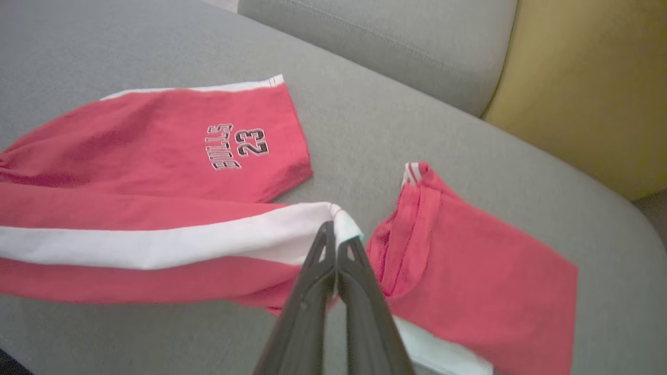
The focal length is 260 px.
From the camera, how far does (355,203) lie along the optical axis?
0.279 meters

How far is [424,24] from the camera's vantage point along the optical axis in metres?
0.486

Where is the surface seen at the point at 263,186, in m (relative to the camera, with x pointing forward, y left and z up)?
(0.254, 0.070, 0.022)

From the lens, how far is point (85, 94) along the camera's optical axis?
0.988 feet

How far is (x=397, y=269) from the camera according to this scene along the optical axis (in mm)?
219

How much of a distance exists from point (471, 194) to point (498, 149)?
0.106 metres

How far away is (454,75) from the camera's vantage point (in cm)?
47.6

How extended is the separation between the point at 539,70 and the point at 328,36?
367mm

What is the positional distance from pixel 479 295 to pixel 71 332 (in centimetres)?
36.8

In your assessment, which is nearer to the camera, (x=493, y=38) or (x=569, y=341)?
(x=569, y=341)

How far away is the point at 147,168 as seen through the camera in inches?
9.62

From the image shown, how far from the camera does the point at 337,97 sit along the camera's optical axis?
352 millimetres

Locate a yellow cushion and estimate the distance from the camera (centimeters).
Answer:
(589,78), 32.8 centimeters

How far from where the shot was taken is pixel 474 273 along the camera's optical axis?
23.1 centimetres

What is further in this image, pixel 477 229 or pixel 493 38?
pixel 493 38

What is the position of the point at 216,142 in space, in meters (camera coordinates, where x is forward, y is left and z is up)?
(0.270, 0.124, 0.069)

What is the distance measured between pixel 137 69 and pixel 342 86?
272 mm

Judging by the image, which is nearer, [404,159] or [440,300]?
[440,300]
